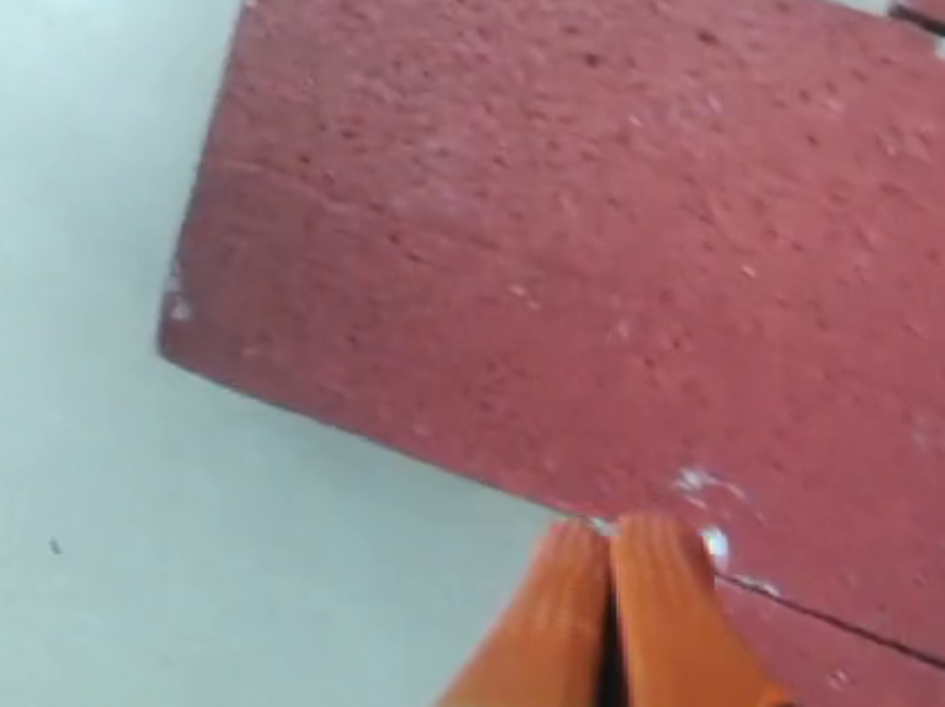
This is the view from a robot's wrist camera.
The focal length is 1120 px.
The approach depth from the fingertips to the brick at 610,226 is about 12cm.
